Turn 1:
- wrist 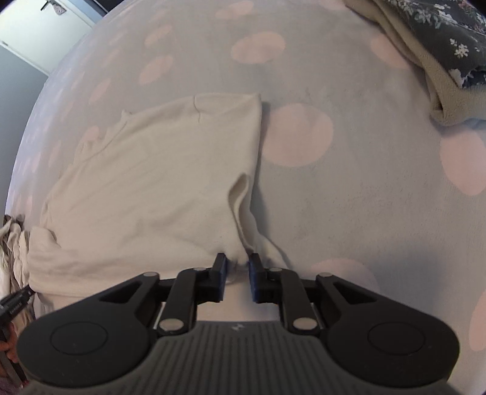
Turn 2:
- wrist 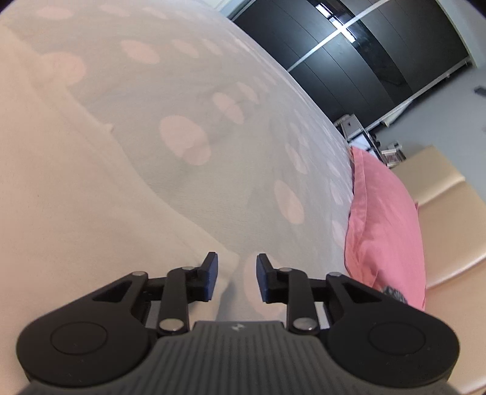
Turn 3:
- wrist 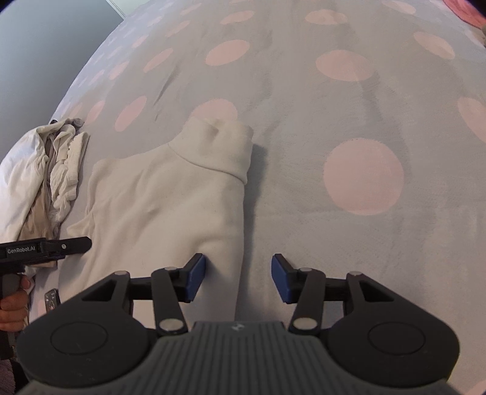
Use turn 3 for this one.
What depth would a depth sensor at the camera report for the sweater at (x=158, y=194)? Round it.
About 0.19 m.
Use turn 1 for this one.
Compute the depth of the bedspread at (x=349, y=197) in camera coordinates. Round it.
About 0.17 m.
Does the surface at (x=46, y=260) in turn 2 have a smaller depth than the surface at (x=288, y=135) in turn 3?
Yes.
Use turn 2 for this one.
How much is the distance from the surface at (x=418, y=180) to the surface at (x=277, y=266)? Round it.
About 1.20 m.
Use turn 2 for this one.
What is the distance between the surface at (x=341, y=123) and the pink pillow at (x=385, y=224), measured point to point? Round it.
About 1.36 m.
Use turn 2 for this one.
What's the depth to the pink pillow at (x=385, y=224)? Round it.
About 0.49 m.
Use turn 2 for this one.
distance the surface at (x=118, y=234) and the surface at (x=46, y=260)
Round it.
About 0.06 m.
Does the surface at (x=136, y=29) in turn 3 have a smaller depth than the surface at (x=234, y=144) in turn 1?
No.
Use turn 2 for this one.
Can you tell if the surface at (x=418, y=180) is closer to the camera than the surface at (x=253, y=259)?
No.
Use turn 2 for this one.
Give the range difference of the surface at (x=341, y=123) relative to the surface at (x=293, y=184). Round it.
About 1.19 m.
